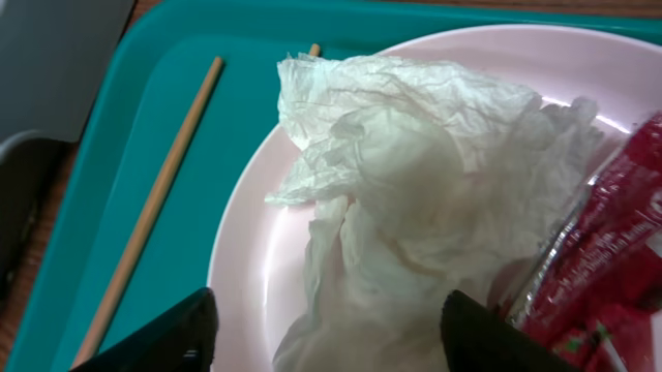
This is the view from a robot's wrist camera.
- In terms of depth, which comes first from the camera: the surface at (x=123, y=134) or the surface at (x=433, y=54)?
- The surface at (x=433, y=54) is in front.
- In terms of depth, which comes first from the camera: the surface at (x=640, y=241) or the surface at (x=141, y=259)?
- The surface at (x=640, y=241) is in front.
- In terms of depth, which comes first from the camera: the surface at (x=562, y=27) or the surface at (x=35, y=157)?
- The surface at (x=562, y=27) is in front.
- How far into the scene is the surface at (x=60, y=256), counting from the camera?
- Depth: 18.1 cm.
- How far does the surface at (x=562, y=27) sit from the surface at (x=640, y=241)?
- 6.3 cm
